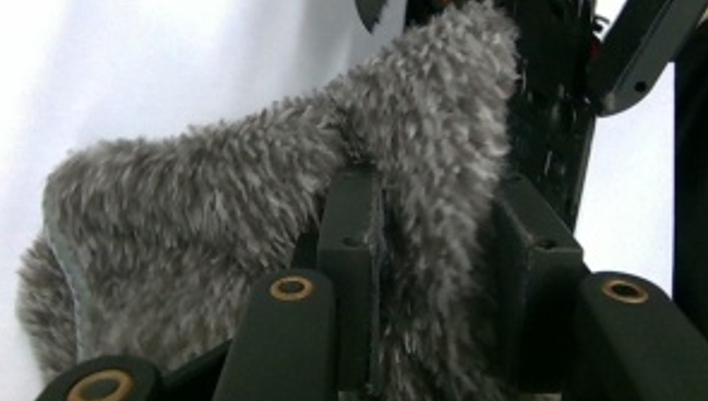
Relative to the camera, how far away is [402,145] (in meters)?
0.085

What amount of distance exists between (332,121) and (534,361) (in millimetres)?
49

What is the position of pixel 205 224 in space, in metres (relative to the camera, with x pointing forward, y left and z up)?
(0.092, 0.026, -0.004)

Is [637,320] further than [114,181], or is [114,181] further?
[114,181]

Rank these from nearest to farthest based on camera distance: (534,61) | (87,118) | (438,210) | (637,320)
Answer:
(637,320) → (438,210) → (534,61) → (87,118)

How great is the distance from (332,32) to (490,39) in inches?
3.97

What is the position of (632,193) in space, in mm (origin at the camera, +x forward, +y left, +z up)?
(179, -99, 3)

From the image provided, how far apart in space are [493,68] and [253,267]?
5.2 cm

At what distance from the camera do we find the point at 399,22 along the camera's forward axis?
0.578 ft

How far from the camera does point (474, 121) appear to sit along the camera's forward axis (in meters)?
0.080

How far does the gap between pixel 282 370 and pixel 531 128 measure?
3.62 inches

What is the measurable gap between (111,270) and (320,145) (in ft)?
0.149

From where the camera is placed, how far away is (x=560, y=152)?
0.412 feet

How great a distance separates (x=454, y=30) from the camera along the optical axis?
0.083 meters

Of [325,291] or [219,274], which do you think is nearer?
[325,291]

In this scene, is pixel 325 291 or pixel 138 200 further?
pixel 138 200

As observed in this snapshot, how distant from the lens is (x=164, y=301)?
0.094m

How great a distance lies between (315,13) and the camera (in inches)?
6.82

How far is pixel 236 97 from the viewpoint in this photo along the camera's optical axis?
16.7cm

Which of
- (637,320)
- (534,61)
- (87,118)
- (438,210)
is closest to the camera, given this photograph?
(637,320)

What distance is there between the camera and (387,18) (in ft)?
0.578

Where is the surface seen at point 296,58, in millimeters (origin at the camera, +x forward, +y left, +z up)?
(171, 19, 47)
